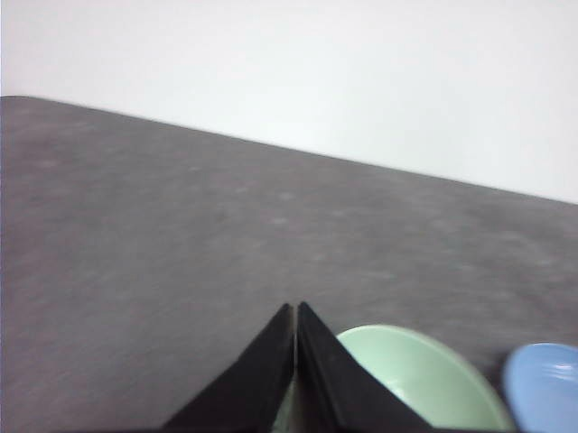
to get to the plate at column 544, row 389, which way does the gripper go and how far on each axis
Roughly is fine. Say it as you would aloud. right by two hundred twenty-nine millimetres; down by two hundred twelve millimetres; forward by one hundred ninety-six millimetres
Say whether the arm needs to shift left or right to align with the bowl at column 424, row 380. right
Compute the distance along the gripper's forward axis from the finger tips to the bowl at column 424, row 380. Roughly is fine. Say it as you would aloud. one hundred fifty millimetres
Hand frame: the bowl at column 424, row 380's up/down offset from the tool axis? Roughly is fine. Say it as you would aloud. down by one hundred fifty-nine millimetres
